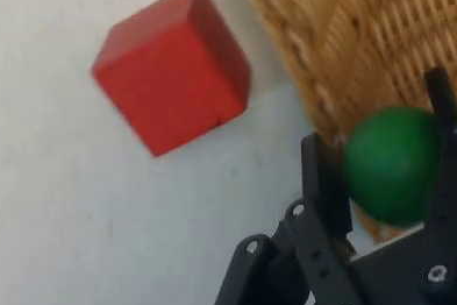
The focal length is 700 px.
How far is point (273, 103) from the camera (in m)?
0.361
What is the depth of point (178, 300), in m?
0.443
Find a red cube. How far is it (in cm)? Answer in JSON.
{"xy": [171, 66], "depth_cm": 29.5}
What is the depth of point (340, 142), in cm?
30.3
